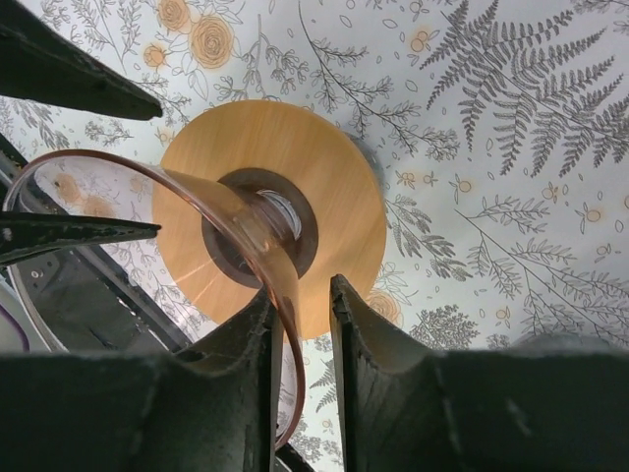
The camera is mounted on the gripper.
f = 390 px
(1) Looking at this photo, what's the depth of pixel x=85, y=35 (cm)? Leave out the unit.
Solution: 34.0
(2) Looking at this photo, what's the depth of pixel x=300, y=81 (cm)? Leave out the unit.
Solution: 29.9
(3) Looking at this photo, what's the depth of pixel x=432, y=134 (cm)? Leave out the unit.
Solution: 28.2
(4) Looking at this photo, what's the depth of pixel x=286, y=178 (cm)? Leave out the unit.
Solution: 17.3
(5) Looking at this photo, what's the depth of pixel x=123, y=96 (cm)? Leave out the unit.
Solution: 12.2
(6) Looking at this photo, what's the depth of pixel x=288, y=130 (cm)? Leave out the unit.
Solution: 16.6
